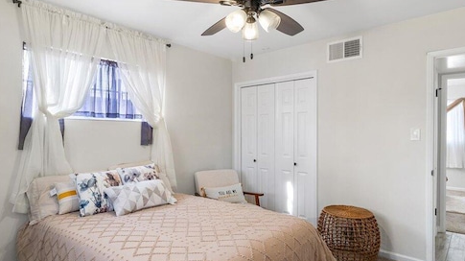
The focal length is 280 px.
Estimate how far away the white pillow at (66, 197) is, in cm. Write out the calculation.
Endpoints: (64, 181), (69, 212)
Physical size ≈ 25.9 cm
Apparent size = √((69 − 64)² + (212 − 181)²) = 31 px
Depth = focal length × physical size / apparent size = 280 × 25.9 / 31 = 233.9 cm
